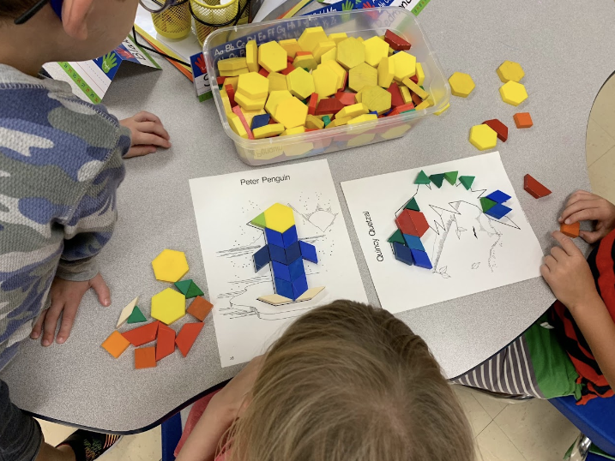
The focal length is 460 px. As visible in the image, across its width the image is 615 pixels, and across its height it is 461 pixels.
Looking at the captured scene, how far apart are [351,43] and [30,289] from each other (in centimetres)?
64

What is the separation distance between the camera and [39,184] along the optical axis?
0.45m

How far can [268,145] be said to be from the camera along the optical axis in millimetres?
730

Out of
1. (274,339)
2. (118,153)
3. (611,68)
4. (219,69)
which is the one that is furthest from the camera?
(611,68)

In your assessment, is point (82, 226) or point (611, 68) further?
point (611, 68)

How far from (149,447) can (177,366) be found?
26.4 inches

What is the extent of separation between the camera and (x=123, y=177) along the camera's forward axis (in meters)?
0.59

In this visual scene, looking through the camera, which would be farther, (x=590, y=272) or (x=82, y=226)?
(x=590, y=272)

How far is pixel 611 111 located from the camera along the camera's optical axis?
172 centimetres

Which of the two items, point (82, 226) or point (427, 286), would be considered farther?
point (427, 286)

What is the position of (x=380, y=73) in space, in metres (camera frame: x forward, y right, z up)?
(0.84, 0.13, 0.29)

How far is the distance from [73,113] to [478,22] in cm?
86

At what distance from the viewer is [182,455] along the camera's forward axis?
64 cm

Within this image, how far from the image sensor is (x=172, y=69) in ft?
2.80

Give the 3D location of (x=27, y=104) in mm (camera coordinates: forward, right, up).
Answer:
(436, -267, 121)

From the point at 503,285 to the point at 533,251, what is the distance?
0.09m

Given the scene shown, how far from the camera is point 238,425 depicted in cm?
52

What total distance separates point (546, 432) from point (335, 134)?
1.11 m

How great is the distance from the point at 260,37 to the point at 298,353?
588mm

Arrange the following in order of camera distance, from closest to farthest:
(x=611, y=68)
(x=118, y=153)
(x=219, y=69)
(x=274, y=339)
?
(x=118, y=153)
(x=274, y=339)
(x=219, y=69)
(x=611, y=68)

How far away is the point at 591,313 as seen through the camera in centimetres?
76

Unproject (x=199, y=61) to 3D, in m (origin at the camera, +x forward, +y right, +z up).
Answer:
(0.77, -0.18, 0.29)

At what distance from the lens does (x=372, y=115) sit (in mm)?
774
